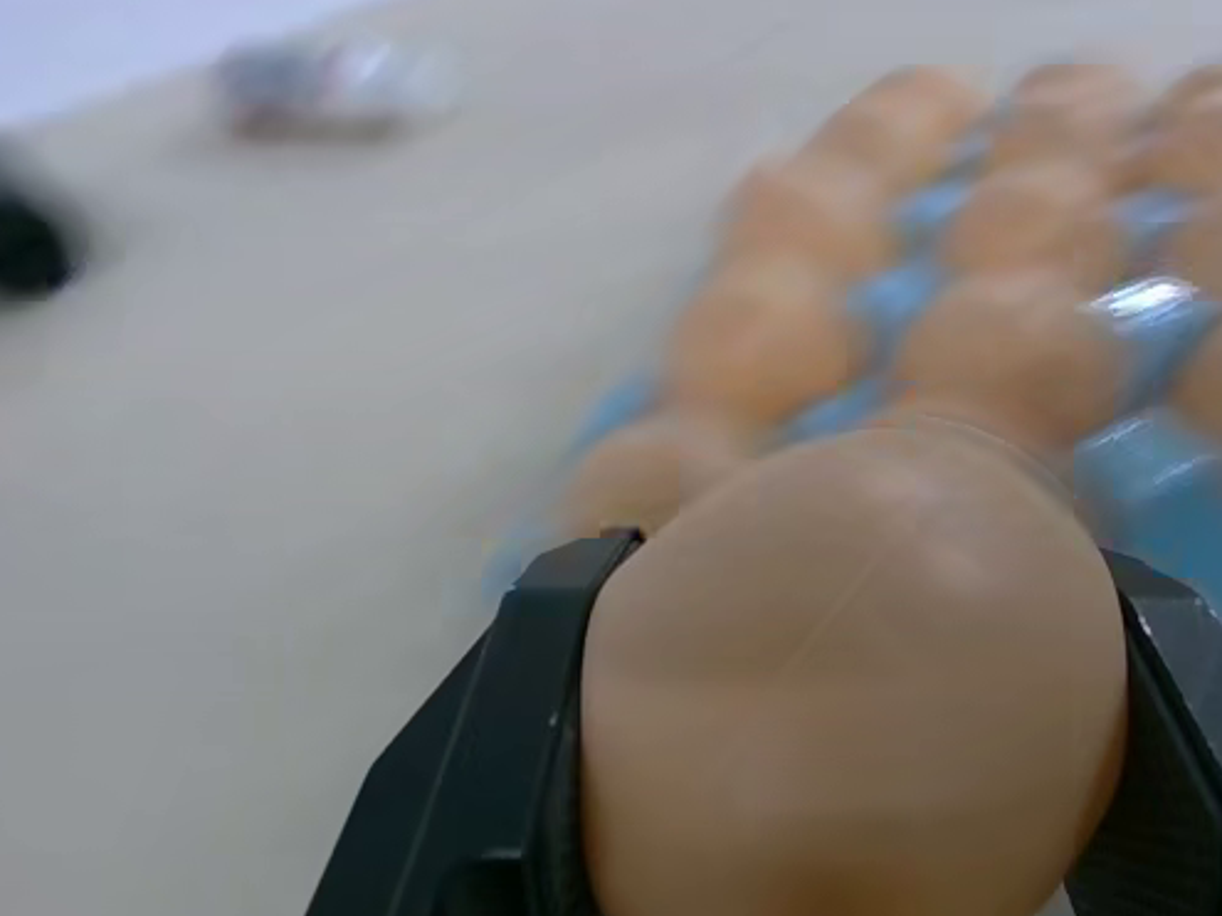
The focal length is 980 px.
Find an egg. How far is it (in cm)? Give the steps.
Pixel: (852, 672)
Opposite edges: (583, 724), (1124, 724)
Apparent size = 1124 - 583 = 541 px
Actual size ≈ 3.8 cm
Depth = focal length · actual size / apparent size = 980 · 3.8 / 541 = 6.9 cm
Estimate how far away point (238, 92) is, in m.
0.442
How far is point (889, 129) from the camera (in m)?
0.259
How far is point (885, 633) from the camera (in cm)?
6.6
